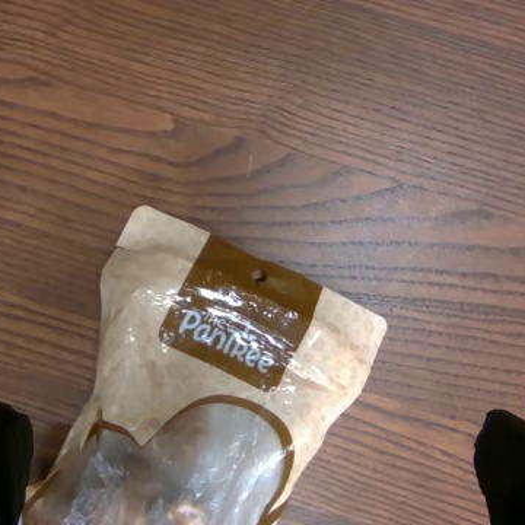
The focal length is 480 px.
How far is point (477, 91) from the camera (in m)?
0.267
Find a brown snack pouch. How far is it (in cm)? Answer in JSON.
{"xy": [238, 352], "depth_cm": 25.0}
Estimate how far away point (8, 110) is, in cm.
26.6
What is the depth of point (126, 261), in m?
0.251
